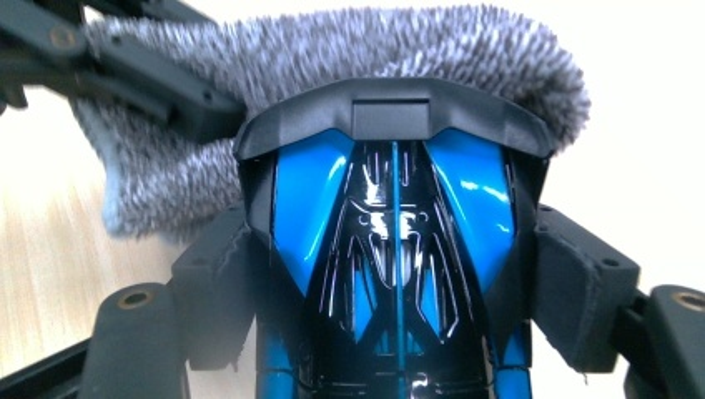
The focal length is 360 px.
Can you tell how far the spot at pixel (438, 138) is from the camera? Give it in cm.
~7.8 centimetres
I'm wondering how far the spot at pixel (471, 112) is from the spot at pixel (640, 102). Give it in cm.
~22.0 centimetres
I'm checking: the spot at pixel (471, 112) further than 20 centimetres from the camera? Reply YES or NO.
NO
